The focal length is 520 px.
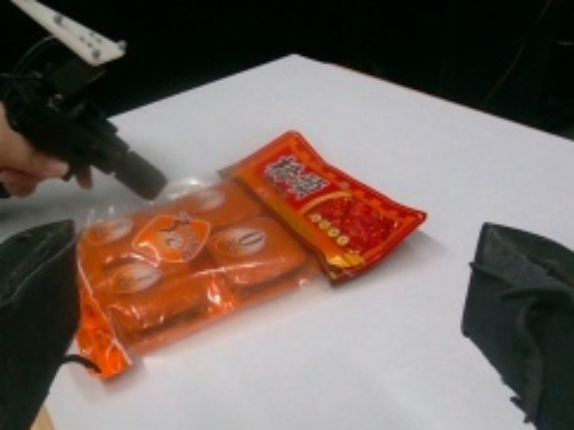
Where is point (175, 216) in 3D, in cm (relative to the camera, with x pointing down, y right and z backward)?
(0.1, -9.3, -42.0)

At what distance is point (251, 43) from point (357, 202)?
119.8 centimetres

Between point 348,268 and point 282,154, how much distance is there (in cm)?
15.5

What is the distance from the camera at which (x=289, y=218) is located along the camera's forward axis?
41.0cm

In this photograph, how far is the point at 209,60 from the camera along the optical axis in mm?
1410

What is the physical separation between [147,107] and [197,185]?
220mm

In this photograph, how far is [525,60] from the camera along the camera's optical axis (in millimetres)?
1565

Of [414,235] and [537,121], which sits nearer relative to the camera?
[414,235]

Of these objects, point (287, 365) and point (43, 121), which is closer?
point (287, 365)

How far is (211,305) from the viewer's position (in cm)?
34.2

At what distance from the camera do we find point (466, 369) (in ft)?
0.990

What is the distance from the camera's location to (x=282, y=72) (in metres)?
0.715

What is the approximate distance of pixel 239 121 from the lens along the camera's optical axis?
0.591 meters

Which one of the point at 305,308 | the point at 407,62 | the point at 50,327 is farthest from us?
the point at 407,62

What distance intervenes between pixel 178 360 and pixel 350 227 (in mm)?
160

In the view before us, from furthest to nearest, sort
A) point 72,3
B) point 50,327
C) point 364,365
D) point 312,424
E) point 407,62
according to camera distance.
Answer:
point 407,62, point 72,3, point 364,365, point 312,424, point 50,327

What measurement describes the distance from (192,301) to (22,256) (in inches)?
10.77

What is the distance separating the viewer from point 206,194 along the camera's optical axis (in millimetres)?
450

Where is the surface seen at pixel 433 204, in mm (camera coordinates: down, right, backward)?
(-8, 118, -439)

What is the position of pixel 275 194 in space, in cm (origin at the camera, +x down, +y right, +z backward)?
(-1.7, -1.1, -43.5)

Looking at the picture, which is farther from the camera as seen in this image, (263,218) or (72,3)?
(72,3)

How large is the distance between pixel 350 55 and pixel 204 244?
142.4cm

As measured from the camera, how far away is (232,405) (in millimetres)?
285
